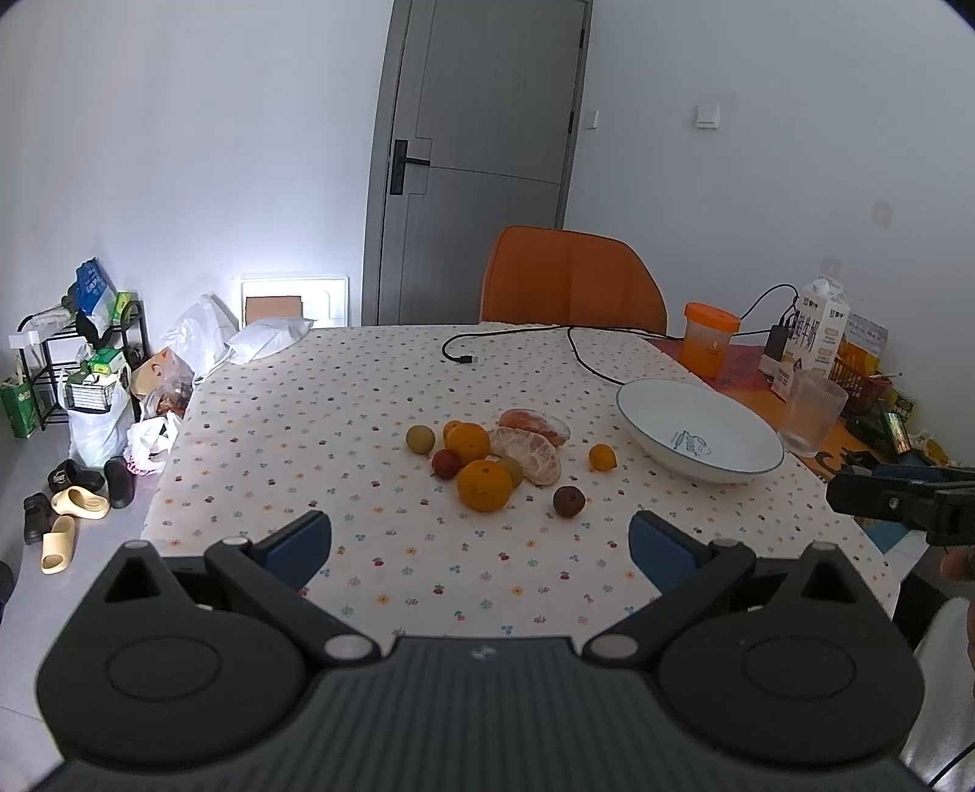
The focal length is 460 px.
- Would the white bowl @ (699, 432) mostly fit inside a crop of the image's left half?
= no
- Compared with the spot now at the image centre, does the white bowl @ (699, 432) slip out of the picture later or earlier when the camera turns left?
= earlier
